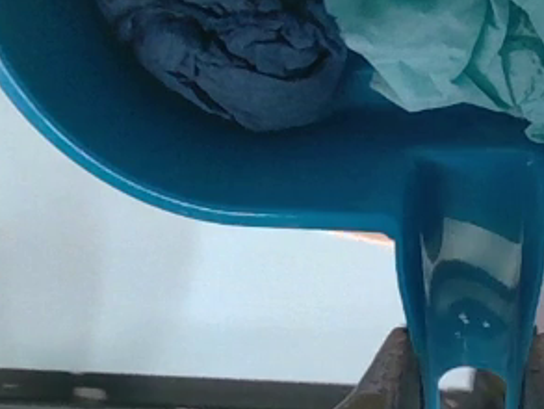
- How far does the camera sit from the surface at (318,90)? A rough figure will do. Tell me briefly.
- Roughly 11 centimetres from the viewpoint.
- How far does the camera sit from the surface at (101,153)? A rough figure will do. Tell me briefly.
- Roughly 11 centimetres from the viewpoint.
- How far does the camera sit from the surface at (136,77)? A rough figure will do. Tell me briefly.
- Roughly 12 centimetres from the viewpoint.
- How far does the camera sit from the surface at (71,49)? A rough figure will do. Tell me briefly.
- Roughly 11 centimetres from the viewpoint.
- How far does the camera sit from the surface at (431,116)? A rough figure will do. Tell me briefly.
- Roughly 11 centimetres from the viewpoint.
